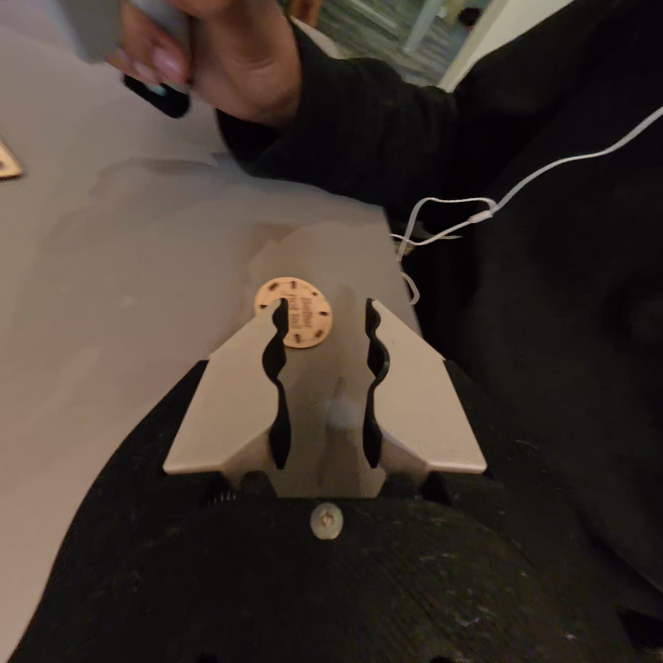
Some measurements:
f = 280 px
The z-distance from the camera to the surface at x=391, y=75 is 226 mm.
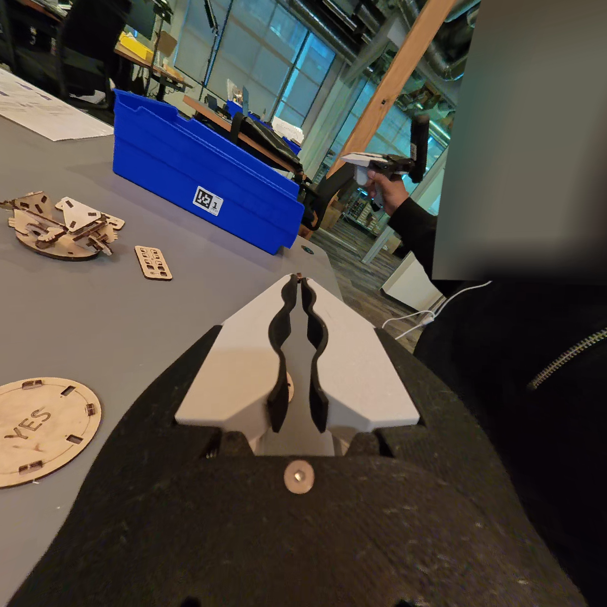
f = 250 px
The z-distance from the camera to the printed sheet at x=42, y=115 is 392 mm.
